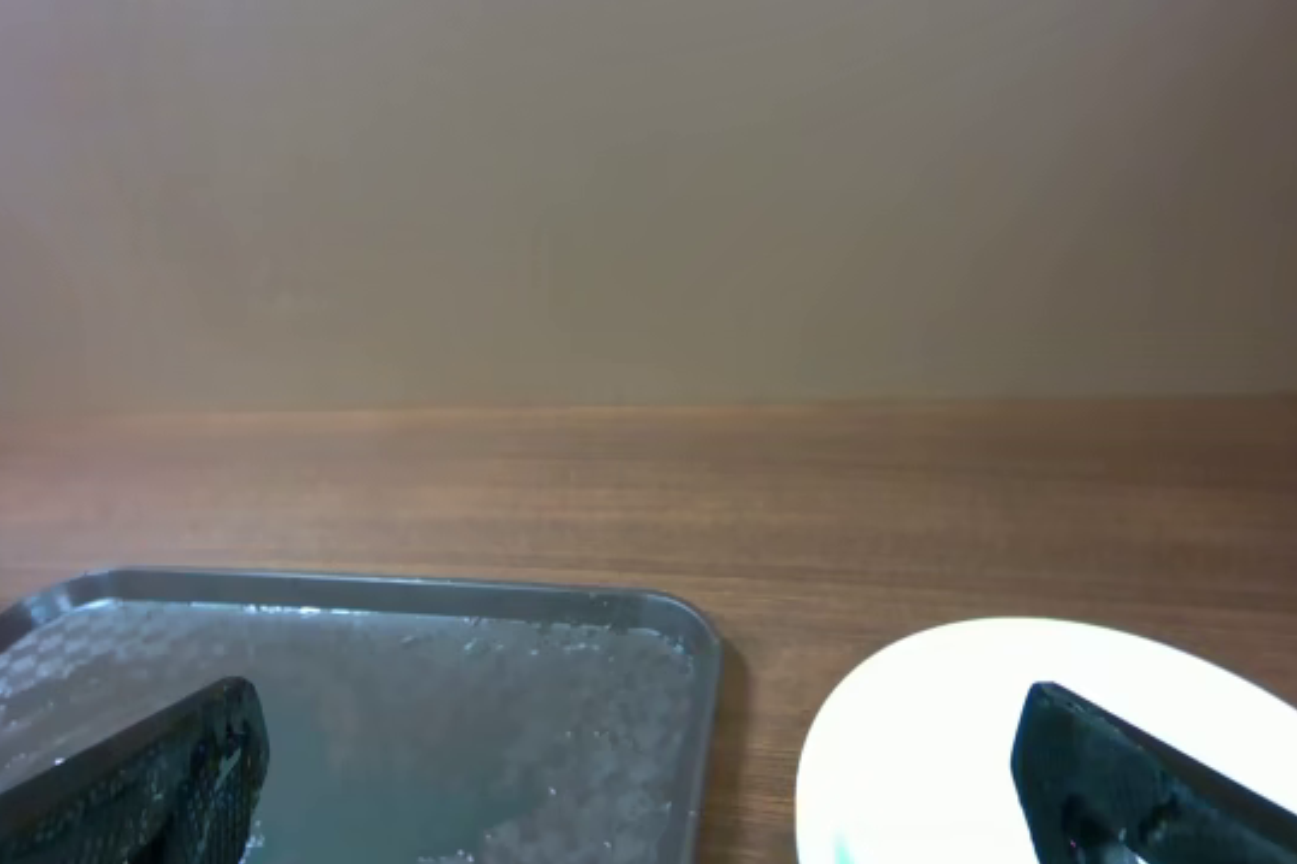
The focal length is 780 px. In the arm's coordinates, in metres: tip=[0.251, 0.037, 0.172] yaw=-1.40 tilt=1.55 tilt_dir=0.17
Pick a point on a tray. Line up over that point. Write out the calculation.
Tray: pixel (489, 708)
Spot straight below the gripper: below the picture
Error right in the picture ~ -0.085 m
Error up in the picture ~ 0.189 m
Picture right, in the arm's axes = (cos(yaw), sin(yaw)) = (cos(-1.40), sin(-1.40)) = (0.170, -0.985)
Picture up, in the arm's axes = (-sin(yaw), cos(yaw)) = (0.985, 0.170)
Move = error right * picture right + error up * picture up = -0.085 * (0.170, -0.985) + 0.189 * (0.985, 0.170) = (0.172, 0.116) m
New position = tip + move = (0.251, 0.037) + (0.172, 0.116) = (0.423, 0.153) m
Distance to move = sqrt(0.172**2 + 0.116**2) = 0.207 m
Lined up before moving (within 0.02 m)? 0.207 >= 0.02, so no
